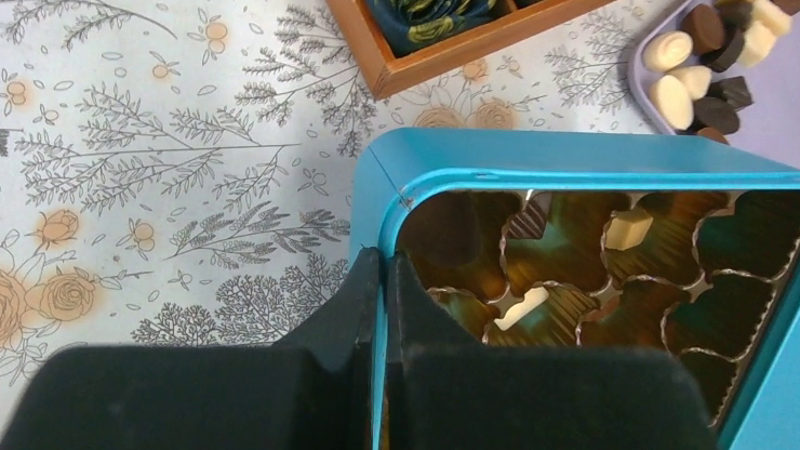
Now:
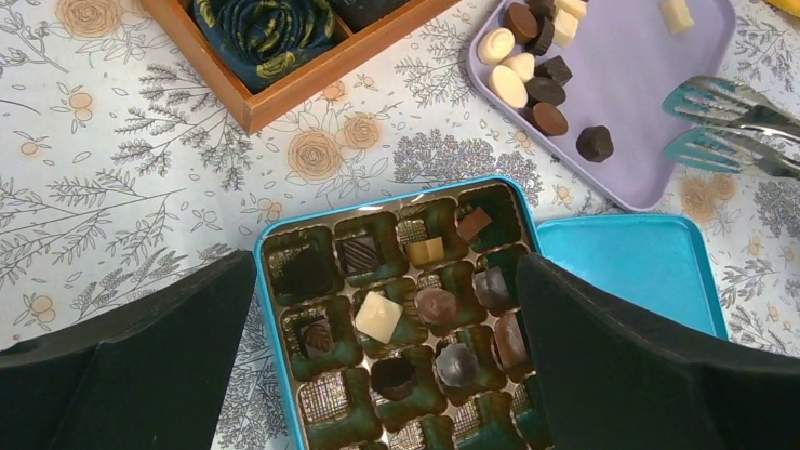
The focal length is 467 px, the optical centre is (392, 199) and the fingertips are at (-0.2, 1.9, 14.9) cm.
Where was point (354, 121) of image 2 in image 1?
[489, 107]
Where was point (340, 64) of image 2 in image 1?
[492, 40]
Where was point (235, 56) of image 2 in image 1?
[387, 12]
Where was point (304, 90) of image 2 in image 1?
[446, 62]
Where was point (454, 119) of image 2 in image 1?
[600, 126]
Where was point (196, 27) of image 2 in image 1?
out of view
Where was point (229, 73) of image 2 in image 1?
[376, 29]
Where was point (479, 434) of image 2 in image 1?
out of view
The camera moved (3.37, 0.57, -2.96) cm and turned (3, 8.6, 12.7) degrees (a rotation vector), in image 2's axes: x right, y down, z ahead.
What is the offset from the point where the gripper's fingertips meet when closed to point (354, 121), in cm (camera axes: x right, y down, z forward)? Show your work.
In image 1: (489, 107)
Lens distortion: small
Corrected for the turn = (489, 107) rotated by (-3, -8.6, -12.7) degrees = (398, 122)
Shift in x = 398 - 354 = 44 px
Pixels from centre = 398 - 392 = 6 px
Depth = (focal length · move right - pixels from centre · move ahead) / shift = (467 · 3.37 - 6 · (-2.96)) / 44 = (1573.79 - (-17.76)) / 44 = 1591.55 / 44 = 36.2 cm
Right of the camera = (x - centre x) · depth / focal length = (354 - 392) · 36.2 / 467 = -2.9 cm
Down from the camera = (y - centre y) · depth / focal length = (121 - 199) · 36.2 / 467 = -6.0 cm
From the fingertips = (right, down, depth) - fingertips = (-2.9, -6.0, 36.2) - (-0.2, 1.9, 14.9) = (-2.7, -7.9, 21.3) cm
Between the fingers? no
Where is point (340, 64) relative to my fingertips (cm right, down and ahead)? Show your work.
In image 1: (492, 40)
Lens distortion: small
Corrected for the turn = (492, 40) rotated by (-3, -8.6, -12.7) degrees = (387, 59)
Shift in x = 387 - 340 = 47 px
Pixels from centre = 387 - 392 = -5 px
Depth = (focal length · move right - pixels from centre · move ahead) / shift = (467 · 3.37 - (-5) · (-2.96)) / 47 = (1573.79 - 14.8) / 47 = 1558.99 / 47 = 33.2 cm
Right of the camera = (x - centre x) · depth / focal length = (340 - 392) · 33.2 / 467 = -3.7 cm
Down from the camera = (y - centre y) · depth / focal length = (64 - 199) · 33.2 / 467 = -9.6 cm
From the fingertips = (right, down, depth) - fingertips = (-3.7, -9.6, 33.2) - (-0.2, 1.9, 14.9) = (-3.5, -11.5, 18.3) cm
Between the fingers? no
